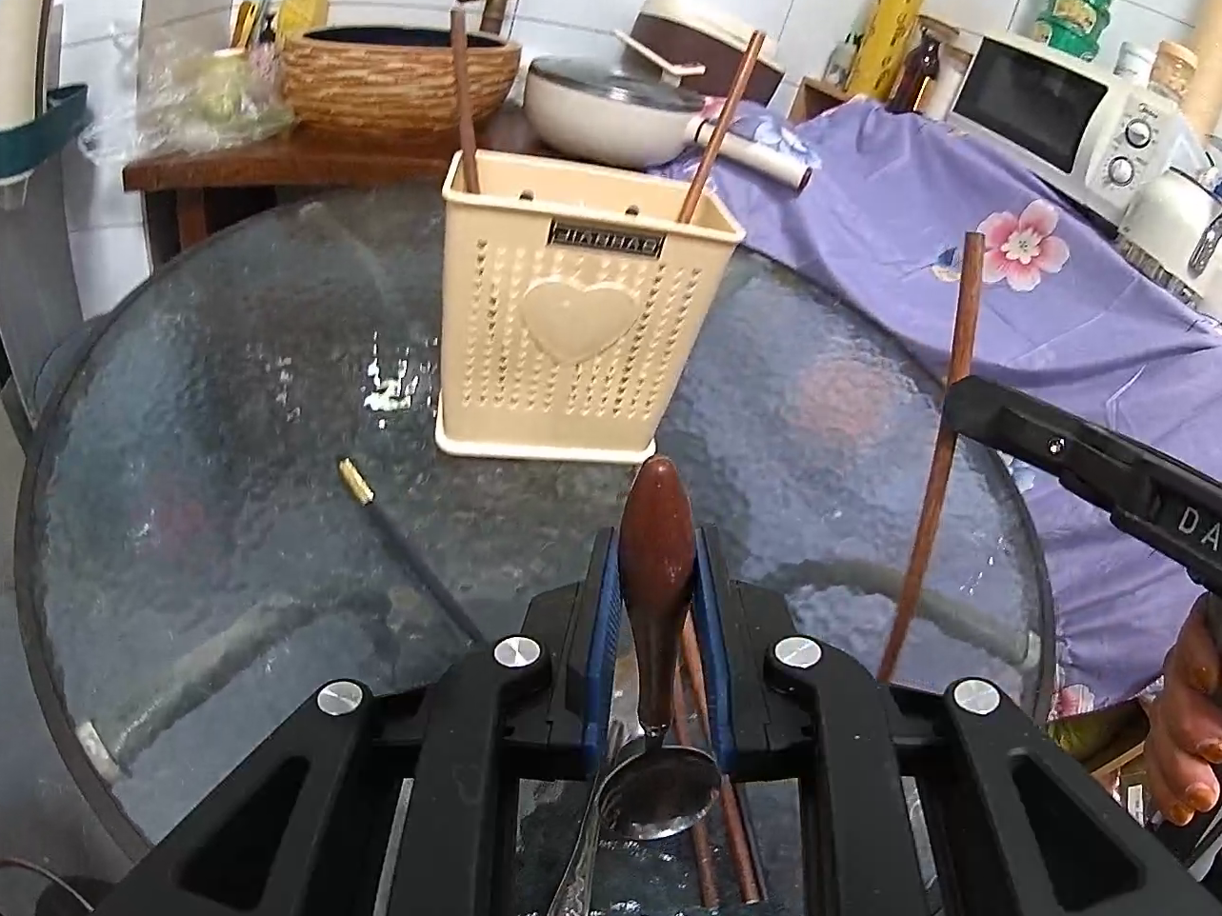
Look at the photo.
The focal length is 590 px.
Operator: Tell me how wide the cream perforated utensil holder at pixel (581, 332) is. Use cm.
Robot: roughly 13.1 cm
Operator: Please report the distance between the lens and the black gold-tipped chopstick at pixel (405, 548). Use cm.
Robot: roughly 26.6 cm
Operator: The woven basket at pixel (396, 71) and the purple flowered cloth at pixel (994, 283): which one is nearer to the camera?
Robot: the woven basket
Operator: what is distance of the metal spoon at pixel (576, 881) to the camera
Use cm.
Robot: roughly 16.4 cm
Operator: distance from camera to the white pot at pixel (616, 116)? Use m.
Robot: roughly 0.750 m
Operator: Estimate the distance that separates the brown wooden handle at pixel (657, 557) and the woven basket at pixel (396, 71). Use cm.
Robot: roughly 75.7 cm
